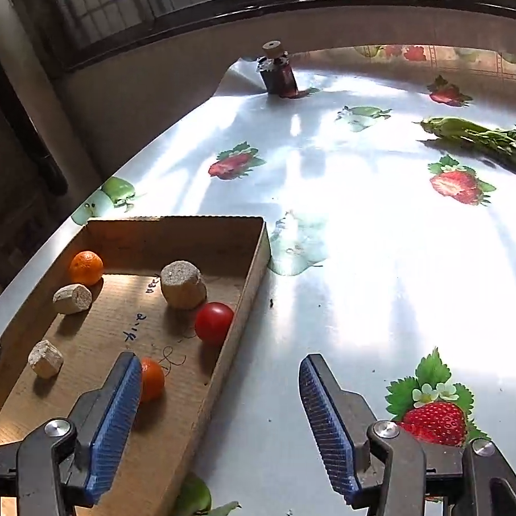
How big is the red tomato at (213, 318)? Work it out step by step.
Physical span ≈ 2.8 cm
Endpoints: (205, 341), (220, 302)
Span in the image = √((220 − 205)² + (341 − 302)²) = 42 px
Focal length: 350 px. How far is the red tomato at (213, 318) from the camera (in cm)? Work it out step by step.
Distance from the camera = focal length × physical span / span in the image = 350 × 2.8 / 42 = 23.3 cm
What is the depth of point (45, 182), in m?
1.762
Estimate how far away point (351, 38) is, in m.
0.917
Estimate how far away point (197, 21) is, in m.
1.136
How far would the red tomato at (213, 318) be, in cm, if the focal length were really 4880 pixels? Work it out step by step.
Distance from the camera = focal length × physical span / span in the image = 4880 × 2.8 / 42 = 325.3 cm
